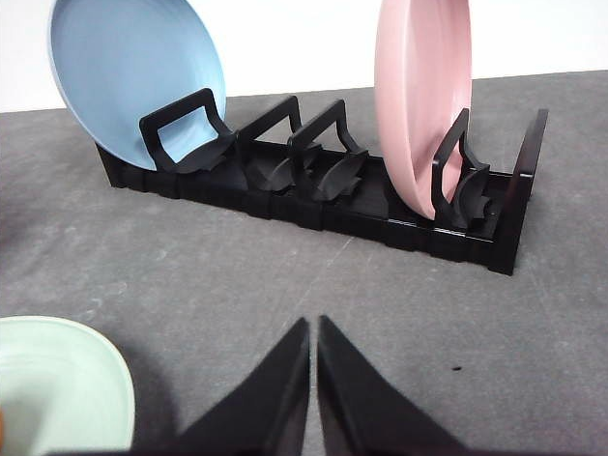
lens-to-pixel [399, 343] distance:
26 cm
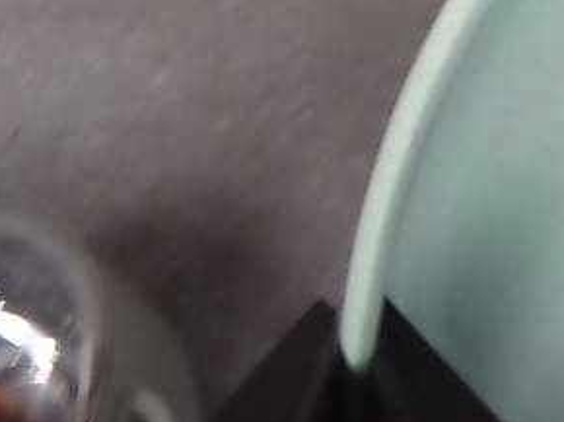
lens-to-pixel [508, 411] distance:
15 cm
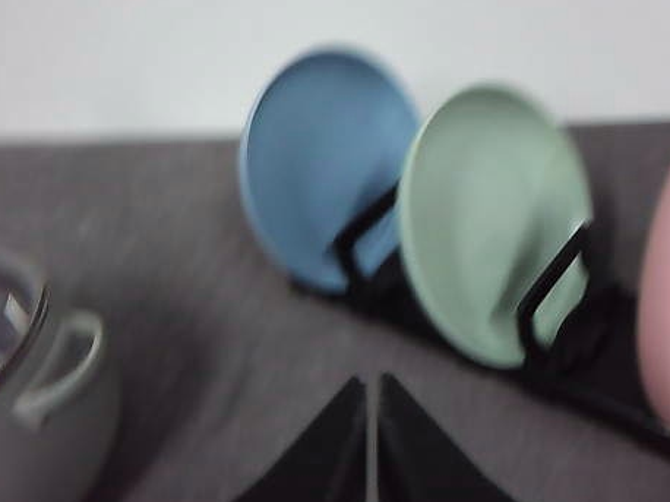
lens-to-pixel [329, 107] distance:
55 cm
